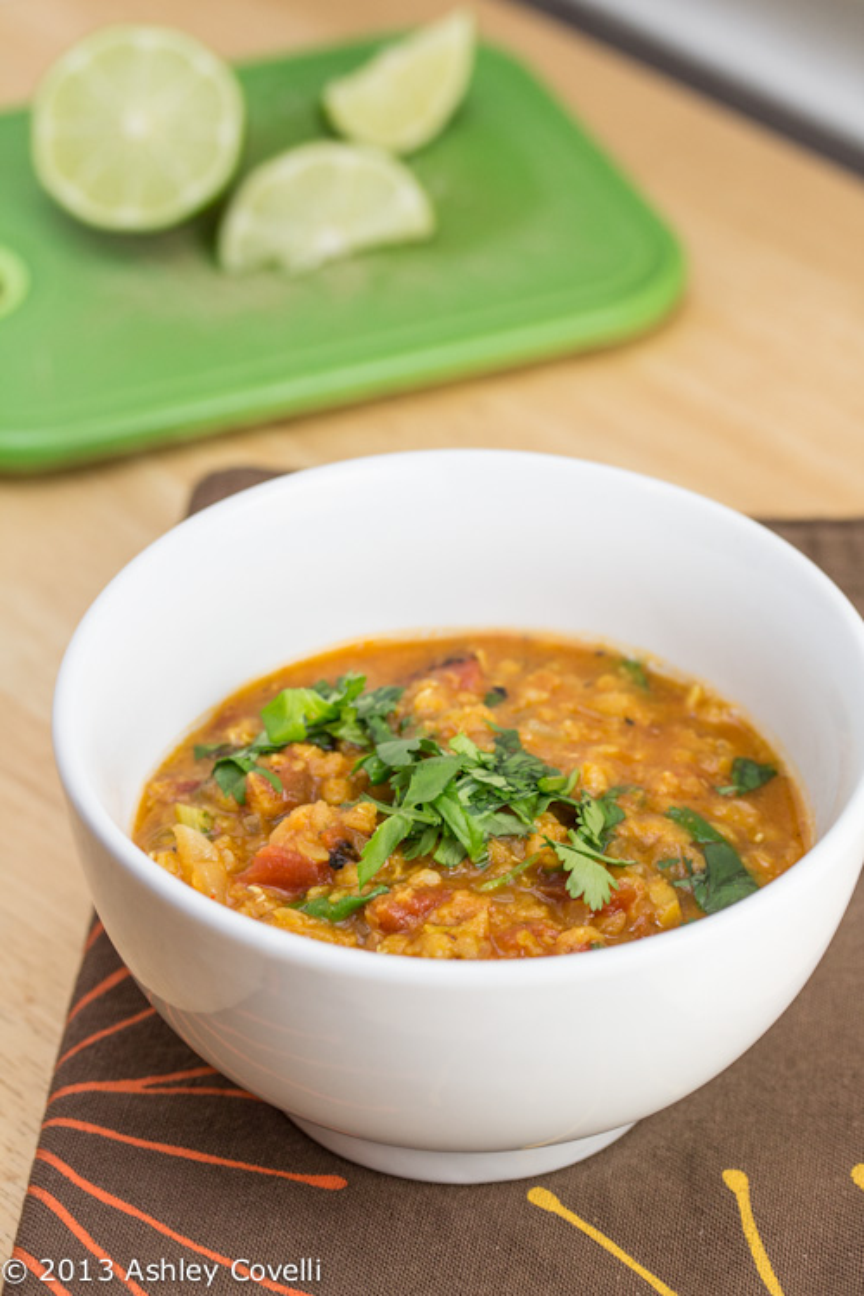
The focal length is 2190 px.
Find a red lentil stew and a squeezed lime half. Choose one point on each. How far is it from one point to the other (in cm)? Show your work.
Red lentil stew: at (472, 799), depth ≈ 36.8 cm
Squeezed lime half: at (137, 128), depth ≈ 61.0 cm
Gap in the image plane ≈ 19.2 cm
Depth gap = 61.0 - 36.8 = 24.2 cm
Total distance = √(gap in the image plane² + depth gap²) = √(19.2² + 24.2²) = 30.9 cm
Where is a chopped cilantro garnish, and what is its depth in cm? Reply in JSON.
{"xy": [458, 799], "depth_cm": 36.5}
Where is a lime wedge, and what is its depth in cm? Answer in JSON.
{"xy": [322, 208], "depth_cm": 60.7}
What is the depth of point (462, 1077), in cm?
32.1
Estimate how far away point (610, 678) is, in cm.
42.0
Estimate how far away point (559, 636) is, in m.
0.433
